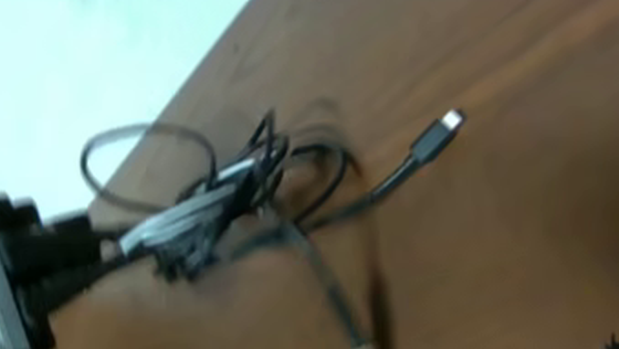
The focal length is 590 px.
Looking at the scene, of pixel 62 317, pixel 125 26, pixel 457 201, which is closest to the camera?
pixel 457 201

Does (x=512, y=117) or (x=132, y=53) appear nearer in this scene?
(x=512, y=117)

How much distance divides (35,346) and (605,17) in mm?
319

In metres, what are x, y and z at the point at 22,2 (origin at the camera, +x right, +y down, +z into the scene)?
(-0.308, -0.183, 0.632)

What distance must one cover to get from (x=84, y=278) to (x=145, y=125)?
0.451 m

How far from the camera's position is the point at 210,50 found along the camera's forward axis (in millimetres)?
634

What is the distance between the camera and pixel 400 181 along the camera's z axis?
29.4cm

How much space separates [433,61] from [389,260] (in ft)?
0.349

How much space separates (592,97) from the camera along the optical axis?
224 mm

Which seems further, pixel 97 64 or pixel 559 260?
pixel 97 64

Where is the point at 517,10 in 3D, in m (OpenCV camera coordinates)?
(0.093, -0.074, 0.275)

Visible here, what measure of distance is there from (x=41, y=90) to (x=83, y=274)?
48.3 centimetres

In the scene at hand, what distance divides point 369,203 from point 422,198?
0.037 meters

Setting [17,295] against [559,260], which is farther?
[17,295]

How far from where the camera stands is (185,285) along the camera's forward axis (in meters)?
0.456

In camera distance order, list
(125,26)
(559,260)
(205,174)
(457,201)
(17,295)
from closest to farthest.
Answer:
(559,260)
(457,201)
(17,295)
(205,174)
(125,26)

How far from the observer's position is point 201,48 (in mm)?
677

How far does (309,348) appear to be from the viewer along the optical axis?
30.1 cm

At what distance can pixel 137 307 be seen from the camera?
52.7 centimetres

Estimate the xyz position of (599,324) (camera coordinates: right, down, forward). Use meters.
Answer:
(0.091, 0.047, 0.187)

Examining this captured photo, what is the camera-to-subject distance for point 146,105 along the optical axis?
2.455 ft

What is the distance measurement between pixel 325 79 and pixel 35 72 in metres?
0.464

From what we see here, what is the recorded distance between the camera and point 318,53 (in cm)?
42.2
